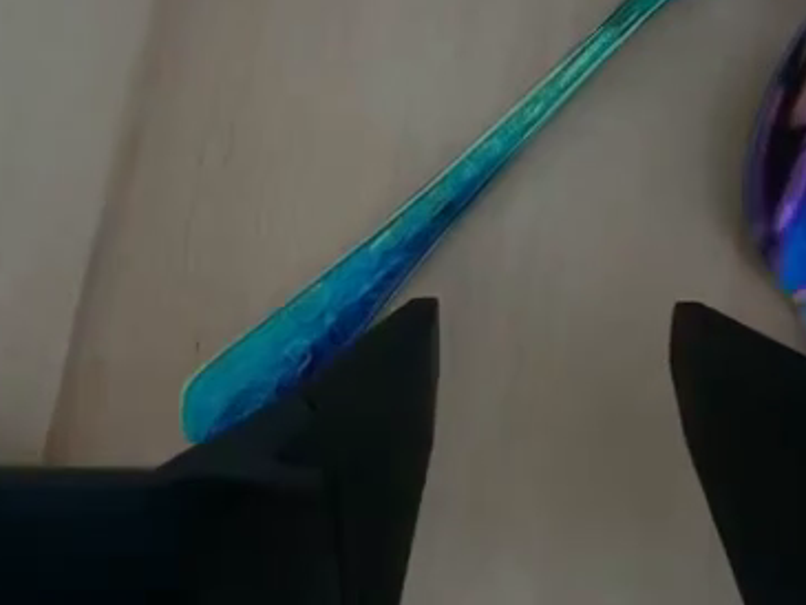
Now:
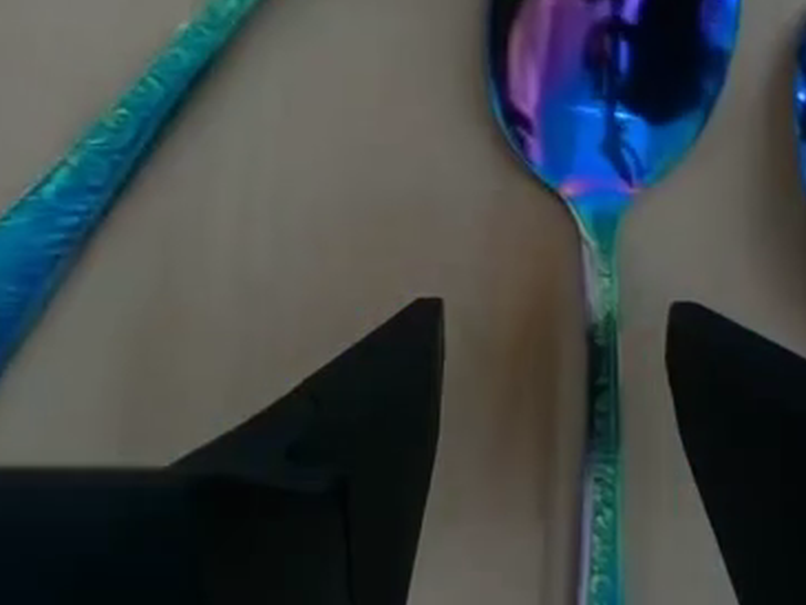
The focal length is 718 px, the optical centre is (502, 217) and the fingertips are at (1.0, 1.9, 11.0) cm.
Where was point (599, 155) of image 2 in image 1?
out of view
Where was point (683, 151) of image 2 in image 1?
out of view
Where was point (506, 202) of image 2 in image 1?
[744, 301]
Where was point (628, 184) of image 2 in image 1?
out of view
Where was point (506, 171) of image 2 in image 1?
[745, 274]
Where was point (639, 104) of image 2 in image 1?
out of view
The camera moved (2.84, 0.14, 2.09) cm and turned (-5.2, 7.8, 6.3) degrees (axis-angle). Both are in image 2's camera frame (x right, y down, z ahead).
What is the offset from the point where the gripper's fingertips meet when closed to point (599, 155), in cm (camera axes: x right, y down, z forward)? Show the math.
Same point in image 1: out of view, so can't triangulate
Depth ≈ 11.8 cm
Right of the camera = (x − centre x) × depth ÷ focal length = (599 − 502) × 11.8 ÷ 718 = 1.6 cm
Down from the camera = (y − centre y) × depth ÷ focal length = (155 − 217) × 11.8 ÷ 718 = -1.0 cm
Offset = (right, down, depth) − fingertips = (1.6, -1.0, 11.8) − (1.0, 1.9, 11.0) = (0.6, -2.9, 0.8) cm
Would closing now pinch that exact spot? no
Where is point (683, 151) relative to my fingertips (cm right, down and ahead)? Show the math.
Same point in image 1: out of view, so can't triangulate
Depth ≈ 12.1 cm
Right of the camera = (x − centre x) × depth ÷ focal length = (683 − 502) × 12.1 ÷ 718 = 3.1 cm
Down from the camera = (y − centre y) × depth ÷ focal length = (151 − 217) × 12.1 ÷ 718 = -1.1 cm
Offset = (right, down, depth) − fingertips = (3.1, -1.1, 12.1) − (1.0, 1.9, 11.0) = (2.1, -3.0, 1.1) cm
Would closing now pinch that exact spot? no
